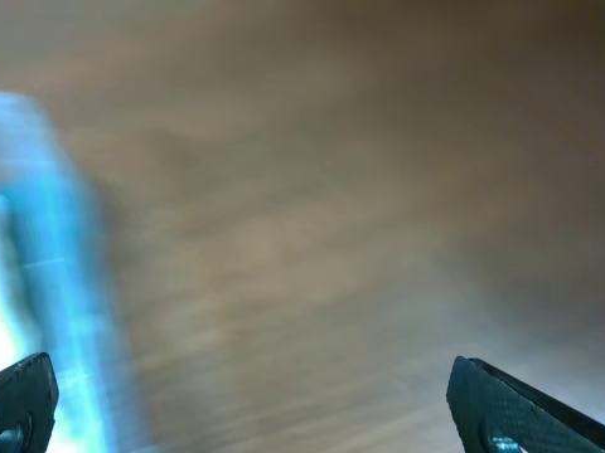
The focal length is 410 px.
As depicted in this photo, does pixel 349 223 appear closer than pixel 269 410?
No

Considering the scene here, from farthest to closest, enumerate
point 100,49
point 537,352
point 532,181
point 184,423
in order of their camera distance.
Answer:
point 100,49, point 532,181, point 537,352, point 184,423

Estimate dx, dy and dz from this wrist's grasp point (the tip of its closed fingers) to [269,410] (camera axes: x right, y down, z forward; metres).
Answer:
(-0.020, 0.124, 0.255)

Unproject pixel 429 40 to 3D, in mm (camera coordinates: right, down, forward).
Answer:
(137, -202, 457)

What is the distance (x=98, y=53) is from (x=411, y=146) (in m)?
0.363

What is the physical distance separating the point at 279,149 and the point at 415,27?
20.9 cm

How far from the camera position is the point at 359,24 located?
1.516 ft

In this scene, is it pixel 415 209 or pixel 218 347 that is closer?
pixel 218 347

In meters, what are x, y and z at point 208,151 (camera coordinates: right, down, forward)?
(-0.098, -0.078, 0.416)

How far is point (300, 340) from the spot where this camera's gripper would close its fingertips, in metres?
0.280

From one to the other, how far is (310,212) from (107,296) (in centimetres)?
20.9

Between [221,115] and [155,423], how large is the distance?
305 mm

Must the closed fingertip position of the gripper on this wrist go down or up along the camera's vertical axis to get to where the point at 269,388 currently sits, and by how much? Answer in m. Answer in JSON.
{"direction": "down", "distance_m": 0.107}

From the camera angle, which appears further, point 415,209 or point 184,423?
point 415,209

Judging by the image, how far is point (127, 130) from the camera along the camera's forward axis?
0.420 m

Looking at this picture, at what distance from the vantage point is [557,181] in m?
0.415

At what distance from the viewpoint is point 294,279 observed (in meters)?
0.382

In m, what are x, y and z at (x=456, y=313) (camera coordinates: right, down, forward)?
(0.136, 0.078, 0.377)

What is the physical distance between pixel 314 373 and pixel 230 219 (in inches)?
6.36

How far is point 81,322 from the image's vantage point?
345mm

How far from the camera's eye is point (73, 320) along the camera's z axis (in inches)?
13.41

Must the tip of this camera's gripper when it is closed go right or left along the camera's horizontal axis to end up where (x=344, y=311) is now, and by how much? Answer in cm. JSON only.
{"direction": "right", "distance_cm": 4.7}

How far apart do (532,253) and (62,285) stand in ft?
1.407

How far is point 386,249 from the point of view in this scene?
39.2 cm

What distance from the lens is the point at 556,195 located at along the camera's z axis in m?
0.411

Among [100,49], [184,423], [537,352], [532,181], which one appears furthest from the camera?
[100,49]

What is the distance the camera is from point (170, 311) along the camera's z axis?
0.370 meters
